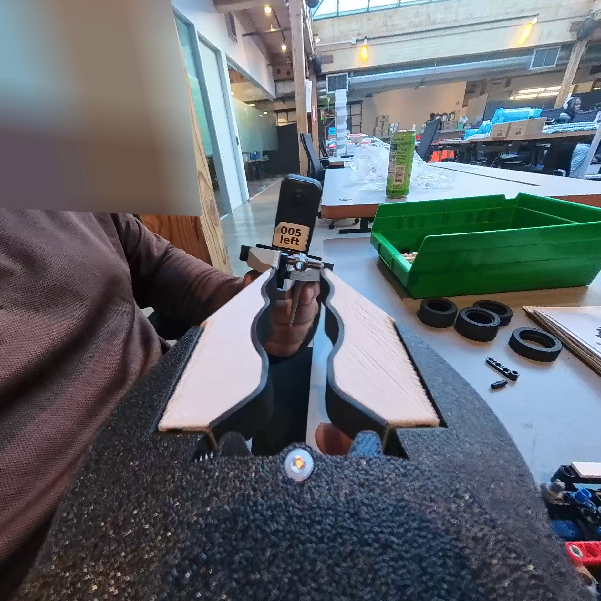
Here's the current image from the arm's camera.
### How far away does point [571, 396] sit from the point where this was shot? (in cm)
Roughly 23.7cm from the viewpoint.

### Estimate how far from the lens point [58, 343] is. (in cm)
Point [58, 343] sits about 18.3cm away.

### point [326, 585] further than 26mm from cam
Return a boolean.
True

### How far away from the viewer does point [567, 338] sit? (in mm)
285mm or so.

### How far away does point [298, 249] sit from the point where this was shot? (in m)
The camera is 0.307m from point [298, 249].

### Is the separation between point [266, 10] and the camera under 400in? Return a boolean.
True

